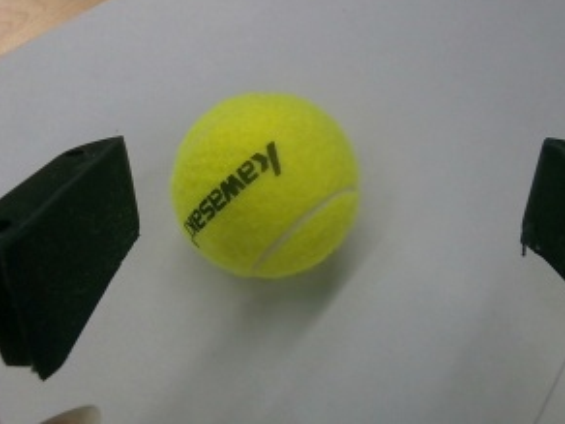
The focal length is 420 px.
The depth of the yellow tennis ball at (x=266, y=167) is 12.0 cm.
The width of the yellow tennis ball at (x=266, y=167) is 6.0 cm.
